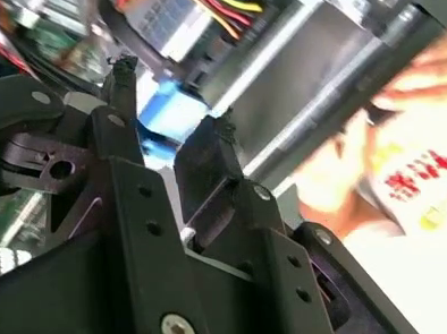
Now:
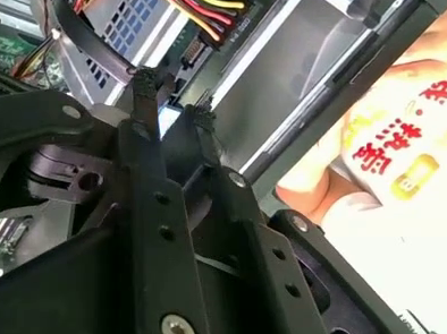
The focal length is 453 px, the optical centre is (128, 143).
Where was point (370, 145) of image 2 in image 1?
[400, 174]
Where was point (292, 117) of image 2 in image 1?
[304, 117]
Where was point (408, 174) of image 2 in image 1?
[437, 207]
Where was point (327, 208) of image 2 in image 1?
[351, 229]
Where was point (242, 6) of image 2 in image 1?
[259, 9]
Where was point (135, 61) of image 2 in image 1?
[164, 54]
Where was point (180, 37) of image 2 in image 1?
[205, 35]
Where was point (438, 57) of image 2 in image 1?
out of view
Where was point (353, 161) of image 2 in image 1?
[380, 187]
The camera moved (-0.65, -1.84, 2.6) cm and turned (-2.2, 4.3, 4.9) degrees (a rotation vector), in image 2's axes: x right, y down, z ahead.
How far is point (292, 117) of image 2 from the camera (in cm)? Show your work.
In image 1: (304, 117)
Lens distortion: small
With the camera's turn undone = (304, 117) rotated by (2.2, -4.3, -4.9) degrees = (263, 87)
Disparity in y = 87 - 117 = -30 px
Pixels from centre = 87 - 143 = -56 px
Depth = (focal length · move down - pixels from centre · move ahead) / disparity = (453 · (-1.84) - (-56) · 2.6) / (-30) = (-833.52 - (-145.6)) / (-30) = -687.92 / (-30) = 22.9 cm
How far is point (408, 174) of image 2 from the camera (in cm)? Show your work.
In image 1: (437, 207)
Lens distortion: too large to triangulate
Depth by eye ≈ 64.0 cm
